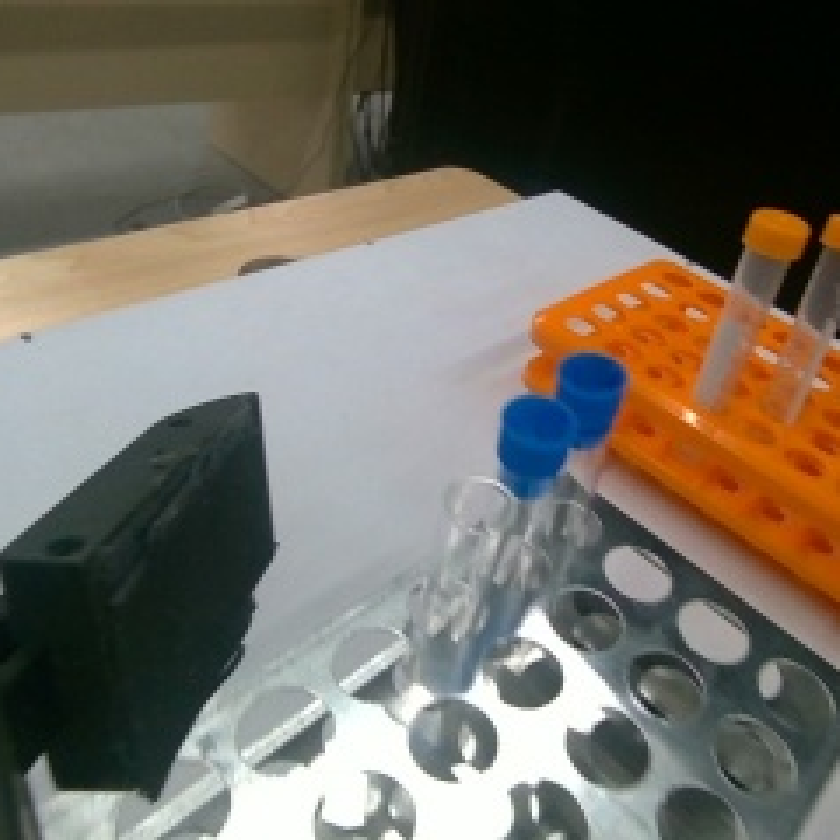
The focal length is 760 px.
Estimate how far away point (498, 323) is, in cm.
42.7
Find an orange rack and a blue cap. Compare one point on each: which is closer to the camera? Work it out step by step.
Orange rack: at (799, 484), depth ≈ 28.9 cm
Blue cap: at (593, 376), depth ≈ 17.5 cm
Depths: 17.5 < 28.9
Answer: blue cap
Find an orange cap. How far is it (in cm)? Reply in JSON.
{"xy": [778, 232], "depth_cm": 26.6}
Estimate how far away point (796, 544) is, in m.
0.303
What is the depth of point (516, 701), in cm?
16.4
